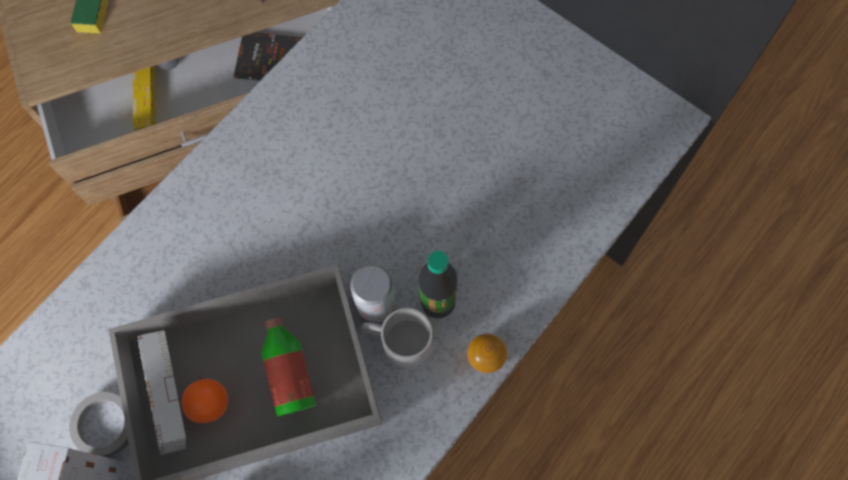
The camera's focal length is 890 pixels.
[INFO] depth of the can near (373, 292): 4.6 ft.
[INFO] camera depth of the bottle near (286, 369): 4.6 ft.
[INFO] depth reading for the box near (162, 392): 4.5 ft.
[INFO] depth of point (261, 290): 4.7 ft.
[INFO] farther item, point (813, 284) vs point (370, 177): Point (813, 284).
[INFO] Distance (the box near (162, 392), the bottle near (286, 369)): 0.6 ft.
